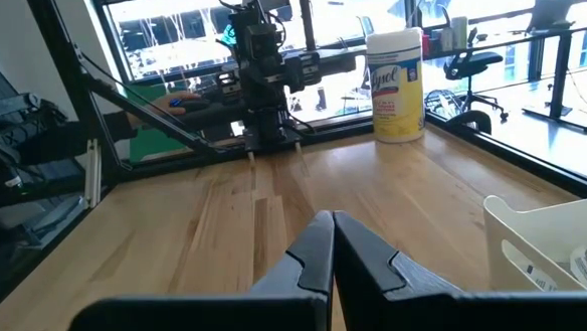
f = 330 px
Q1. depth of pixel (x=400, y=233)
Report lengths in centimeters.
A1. 38.5 cm.

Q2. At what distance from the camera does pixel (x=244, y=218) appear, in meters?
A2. 0.491 m.

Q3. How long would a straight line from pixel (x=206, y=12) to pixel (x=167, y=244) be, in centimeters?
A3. 328.0 cm.

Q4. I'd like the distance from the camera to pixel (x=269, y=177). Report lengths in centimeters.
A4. 61.6 cm.

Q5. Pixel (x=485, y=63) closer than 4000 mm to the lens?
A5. Yes.

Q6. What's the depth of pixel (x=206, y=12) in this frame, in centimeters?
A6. 323.4 cm.

